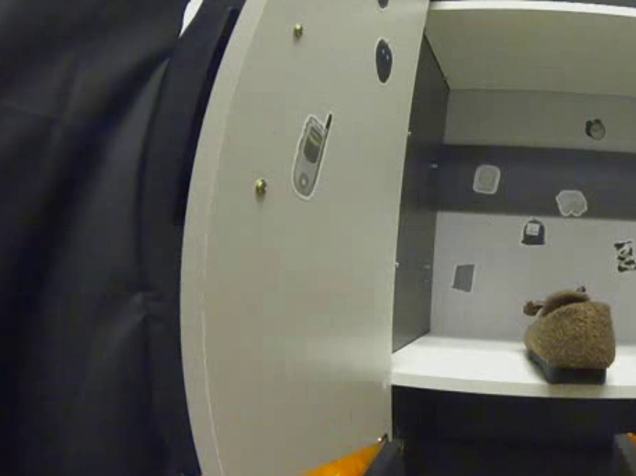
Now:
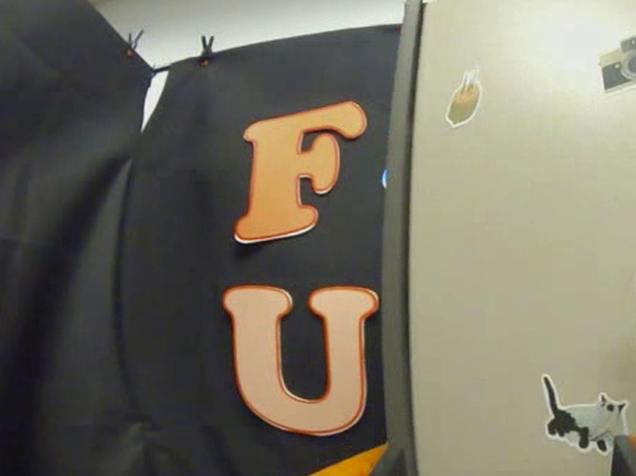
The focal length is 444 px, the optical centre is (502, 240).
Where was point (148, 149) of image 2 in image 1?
[183, 51]
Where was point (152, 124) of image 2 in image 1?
[189, 31]
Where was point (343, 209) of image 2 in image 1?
hidden
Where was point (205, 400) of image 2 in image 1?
hidden
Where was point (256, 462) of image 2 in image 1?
hidden
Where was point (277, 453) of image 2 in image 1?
hidden
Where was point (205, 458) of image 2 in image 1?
hidden
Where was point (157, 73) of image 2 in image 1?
out of view
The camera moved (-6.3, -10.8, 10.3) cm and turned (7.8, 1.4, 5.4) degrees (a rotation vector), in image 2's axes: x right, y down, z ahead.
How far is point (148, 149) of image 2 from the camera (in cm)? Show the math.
In image 1: (183, 51)
Lens distortion: too large to triangulate
Estimated depth ~ 74.2 cm
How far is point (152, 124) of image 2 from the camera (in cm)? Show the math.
In image 1: (189, 31)
Lens distortion: too large to triangulate
Estimated depth ~ 76.3 cm
